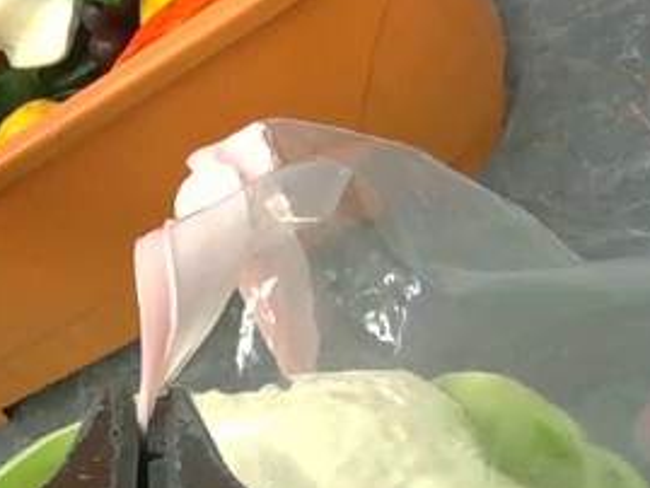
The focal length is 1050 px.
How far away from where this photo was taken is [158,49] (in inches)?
12.85

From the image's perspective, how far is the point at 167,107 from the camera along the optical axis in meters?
0.346

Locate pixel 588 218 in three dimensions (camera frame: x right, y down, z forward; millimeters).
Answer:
(99, -9, 427)

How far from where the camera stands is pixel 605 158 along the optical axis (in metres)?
0.438

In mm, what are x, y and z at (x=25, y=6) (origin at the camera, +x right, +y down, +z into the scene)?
(-153, -121, 520)

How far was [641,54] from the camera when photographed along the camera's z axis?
17.89 inches

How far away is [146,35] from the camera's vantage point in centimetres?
40.7

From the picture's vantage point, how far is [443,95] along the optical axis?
40.8cm

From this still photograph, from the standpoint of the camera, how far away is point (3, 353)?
44.4 cm

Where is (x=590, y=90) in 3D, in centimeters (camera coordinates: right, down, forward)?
(10.7, -6.3, 45.7)

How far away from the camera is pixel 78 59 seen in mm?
524

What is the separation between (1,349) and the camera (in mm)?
441
